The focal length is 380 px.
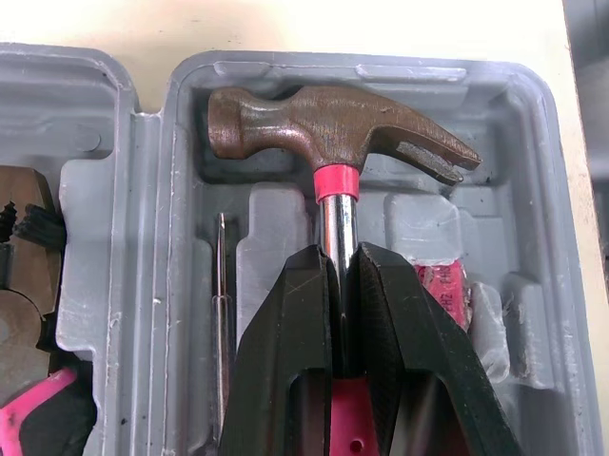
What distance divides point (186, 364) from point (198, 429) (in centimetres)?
1.7

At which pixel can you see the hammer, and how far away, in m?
(324, 128), 0.101 m

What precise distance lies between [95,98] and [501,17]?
0.476ft

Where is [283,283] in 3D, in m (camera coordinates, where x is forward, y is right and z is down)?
(0.081, -0.005, 0.012)

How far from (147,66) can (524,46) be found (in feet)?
0.45

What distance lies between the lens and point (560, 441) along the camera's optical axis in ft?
0.34

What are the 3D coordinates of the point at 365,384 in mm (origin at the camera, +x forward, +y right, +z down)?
(87, 14, 37)

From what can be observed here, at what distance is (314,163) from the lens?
102 millimetres

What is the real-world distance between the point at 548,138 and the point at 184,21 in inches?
4.89

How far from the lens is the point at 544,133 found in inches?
4.54

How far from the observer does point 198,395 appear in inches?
3.76

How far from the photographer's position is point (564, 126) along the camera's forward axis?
136 millimetres

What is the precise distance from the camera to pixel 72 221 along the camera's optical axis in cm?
10.0

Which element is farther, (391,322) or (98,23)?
(98,23)

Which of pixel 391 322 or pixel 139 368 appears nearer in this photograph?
pixel 391 322

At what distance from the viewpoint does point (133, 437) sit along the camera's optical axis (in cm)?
9.0

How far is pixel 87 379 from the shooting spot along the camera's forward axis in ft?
0.32

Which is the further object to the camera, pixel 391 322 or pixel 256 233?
pixel 256 233
